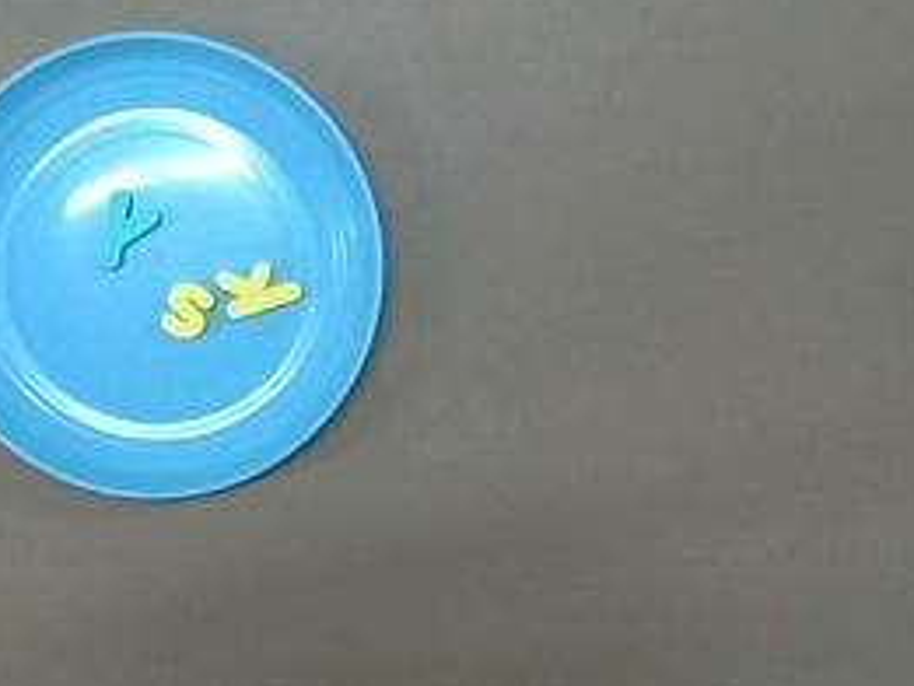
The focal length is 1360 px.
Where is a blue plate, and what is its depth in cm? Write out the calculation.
Pixel: (36, 365)
Endpoints: (152, 33), (152, 498)
Span in pixels = 498 - 33 = 465 px
True span ≈ 19.9 cm
Distance from the camera = focal length · true span / span in pixels = 1360 · 19.9 / 465 = 58.2 cm
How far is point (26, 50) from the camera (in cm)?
58.8
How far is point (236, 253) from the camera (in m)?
0.591
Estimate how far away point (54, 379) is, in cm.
59.6
